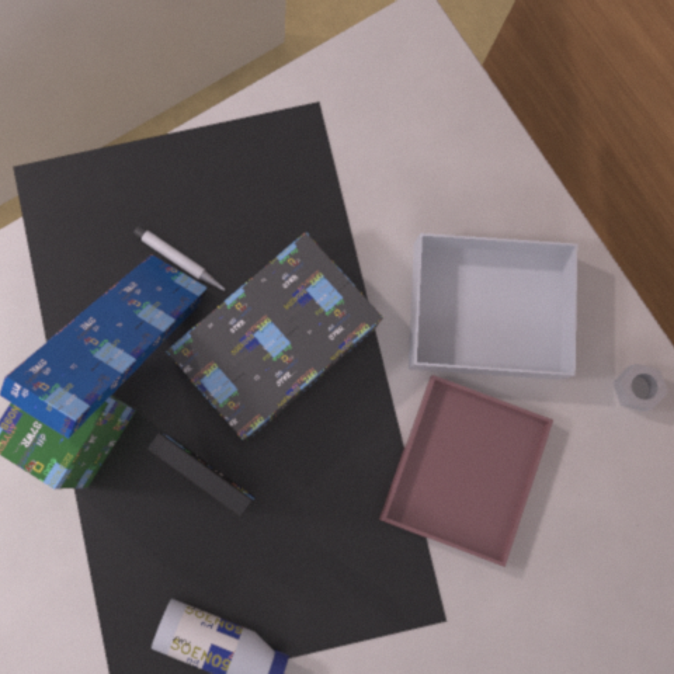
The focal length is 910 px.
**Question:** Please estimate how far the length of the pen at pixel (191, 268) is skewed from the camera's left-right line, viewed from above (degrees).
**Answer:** 34 deg

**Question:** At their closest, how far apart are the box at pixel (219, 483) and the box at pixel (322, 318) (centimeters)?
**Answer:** 3 centimeters

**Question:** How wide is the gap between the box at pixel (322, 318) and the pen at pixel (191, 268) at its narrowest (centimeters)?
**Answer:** 2 centimeters

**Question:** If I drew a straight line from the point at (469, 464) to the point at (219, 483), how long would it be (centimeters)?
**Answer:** 26 centimeters

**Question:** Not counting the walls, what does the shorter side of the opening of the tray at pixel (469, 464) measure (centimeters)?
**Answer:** 11 centimeters

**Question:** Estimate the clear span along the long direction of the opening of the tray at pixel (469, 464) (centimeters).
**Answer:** 13 centimeters

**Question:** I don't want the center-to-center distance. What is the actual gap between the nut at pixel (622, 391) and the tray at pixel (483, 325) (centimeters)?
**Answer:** 5 centimeters

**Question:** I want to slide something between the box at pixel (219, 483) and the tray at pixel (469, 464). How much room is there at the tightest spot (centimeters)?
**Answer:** 12 centimeters

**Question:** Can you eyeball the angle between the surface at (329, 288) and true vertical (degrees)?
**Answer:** 90 deg

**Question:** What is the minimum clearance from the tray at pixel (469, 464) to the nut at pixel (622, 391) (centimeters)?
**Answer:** 7 centimeters

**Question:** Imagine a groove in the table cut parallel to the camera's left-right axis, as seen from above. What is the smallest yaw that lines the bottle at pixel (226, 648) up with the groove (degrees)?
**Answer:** 21 deg

